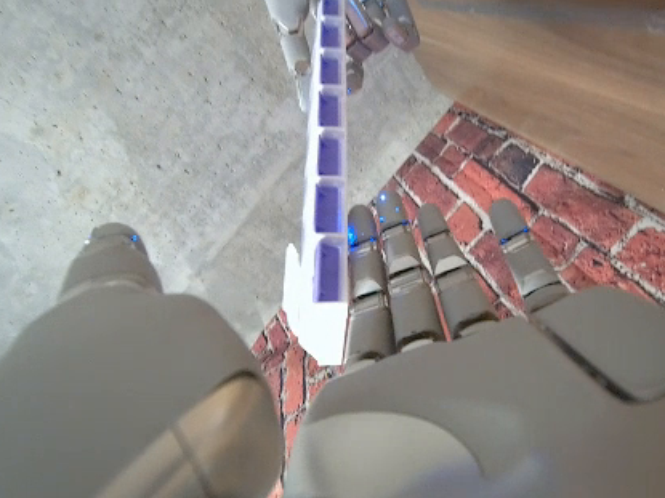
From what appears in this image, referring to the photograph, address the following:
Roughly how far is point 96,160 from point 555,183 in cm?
92.8

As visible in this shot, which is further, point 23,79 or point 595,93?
point 23,79

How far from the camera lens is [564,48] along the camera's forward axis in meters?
0.360

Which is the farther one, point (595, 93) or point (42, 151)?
point (42, 151)

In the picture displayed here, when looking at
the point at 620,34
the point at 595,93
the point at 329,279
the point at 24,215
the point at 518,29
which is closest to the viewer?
the point at 329,279

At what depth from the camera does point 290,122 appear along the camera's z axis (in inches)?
34.54

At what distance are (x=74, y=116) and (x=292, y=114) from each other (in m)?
0.440

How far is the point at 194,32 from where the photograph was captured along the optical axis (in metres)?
0.762

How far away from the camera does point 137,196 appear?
896 mm

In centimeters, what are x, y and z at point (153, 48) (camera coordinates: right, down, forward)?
(-35.2, -36.7, 76.5)

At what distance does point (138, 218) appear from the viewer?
922mm

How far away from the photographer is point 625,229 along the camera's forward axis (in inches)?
17.33

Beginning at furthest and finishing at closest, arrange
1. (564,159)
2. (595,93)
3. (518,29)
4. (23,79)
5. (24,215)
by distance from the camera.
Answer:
1. (24,215)
2. (23,79)
3. (564,159)
4. (518,29)
5. (595,93)

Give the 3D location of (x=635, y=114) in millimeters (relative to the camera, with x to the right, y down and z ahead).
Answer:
(308, -126, 335)

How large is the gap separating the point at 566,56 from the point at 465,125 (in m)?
0.416

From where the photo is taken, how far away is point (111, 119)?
81.2cm

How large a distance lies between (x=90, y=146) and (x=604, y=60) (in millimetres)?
926

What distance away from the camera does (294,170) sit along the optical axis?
3.068ft

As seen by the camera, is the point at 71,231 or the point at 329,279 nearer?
the point at 329,279

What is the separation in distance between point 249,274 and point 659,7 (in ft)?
3.204

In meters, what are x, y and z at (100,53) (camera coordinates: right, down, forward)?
(-0.445, -0.349, 0.756)

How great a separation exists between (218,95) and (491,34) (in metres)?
0.581

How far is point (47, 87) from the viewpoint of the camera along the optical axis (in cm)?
76.7
